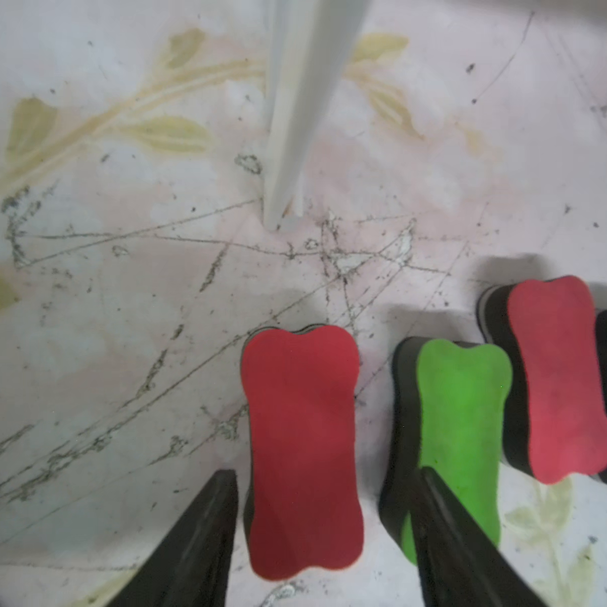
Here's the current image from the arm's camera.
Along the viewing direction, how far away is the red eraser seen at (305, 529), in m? Looks like 0.10 m.
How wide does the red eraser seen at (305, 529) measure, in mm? Approximately 32 mm.
